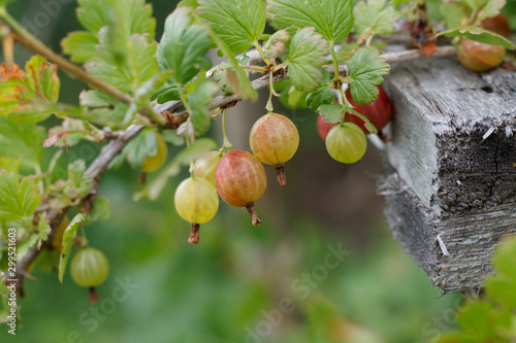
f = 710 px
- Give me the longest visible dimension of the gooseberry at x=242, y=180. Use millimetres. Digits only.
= 24
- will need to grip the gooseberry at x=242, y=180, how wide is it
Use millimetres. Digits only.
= 15
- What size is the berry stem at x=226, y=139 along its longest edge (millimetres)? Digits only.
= 14
